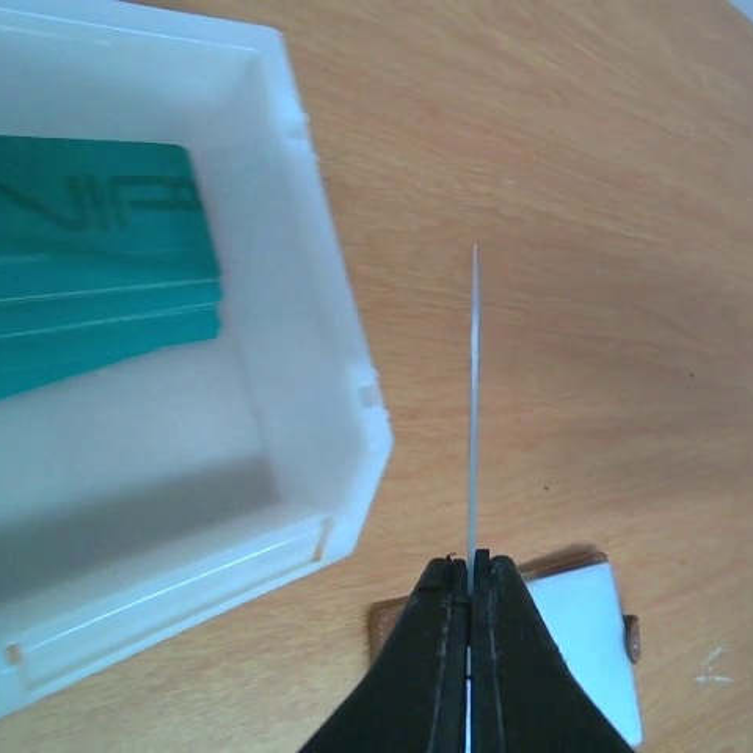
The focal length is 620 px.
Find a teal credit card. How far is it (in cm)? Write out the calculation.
Position in the image: (71, 215)
Endpoints: (94, 141), (94, 292)
Size in pixels = 292 - 141 = 151 px
Actual size ≈ 5.4 cm
Depth = focal length × actual size / size in pixels = 620 × 5.4 / 151 = 22.2 cm
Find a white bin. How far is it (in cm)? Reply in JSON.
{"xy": [154, 490], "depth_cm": 22.0}
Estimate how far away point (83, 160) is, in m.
0.210
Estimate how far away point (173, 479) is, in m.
0.225
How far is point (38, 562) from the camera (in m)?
0.195
